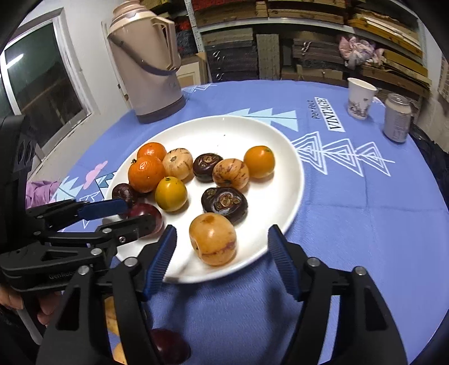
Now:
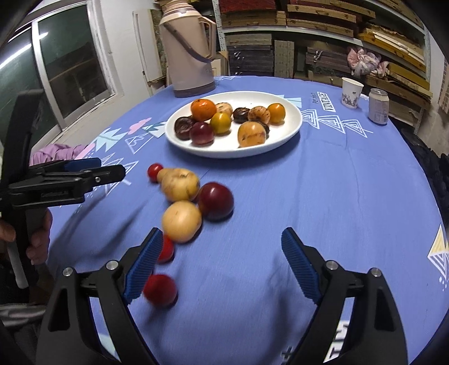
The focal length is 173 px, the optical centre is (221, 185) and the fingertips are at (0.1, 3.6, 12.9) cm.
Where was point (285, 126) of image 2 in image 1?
[276, 184]
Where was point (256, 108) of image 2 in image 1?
[225, 165]
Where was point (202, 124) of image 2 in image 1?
[140, 207]
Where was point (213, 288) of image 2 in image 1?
out of view
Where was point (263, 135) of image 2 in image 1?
[229, 248]
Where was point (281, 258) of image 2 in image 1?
out of view
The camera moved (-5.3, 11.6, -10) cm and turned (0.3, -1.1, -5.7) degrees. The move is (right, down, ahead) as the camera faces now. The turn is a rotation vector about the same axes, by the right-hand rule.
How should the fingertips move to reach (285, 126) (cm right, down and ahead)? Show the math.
Match in image 1: (276, 184)
Lens distortion: too large to triangulate
Depth ≈ 29.3 cm
Right of the camera ≈ 11.9 cm
Down from the camera ≈ -11.0 cm
Offset = (right, down, depth) - fingertips = (11.9, -11.0, 29.3) - (0.1, 3.6, 12.9) = (11.8, -14.6, 16.4) cm
Between the fingers? no
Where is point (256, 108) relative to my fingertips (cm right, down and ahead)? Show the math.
Match in image 1: (225, 165)
Lens distortion: too large to triangulate
Depth ≈ 27.7 cm
Right of the camera ≈ 6.2 cm
Down from the camera ≈ -13.4 cm
Offset = (right, down, depth) - fingertips = (6.2, -13.4, 27.7) - (0.1, 3.6, 12.9) = (6.1, -17.0, 14.8) cm
Between the fingers? no
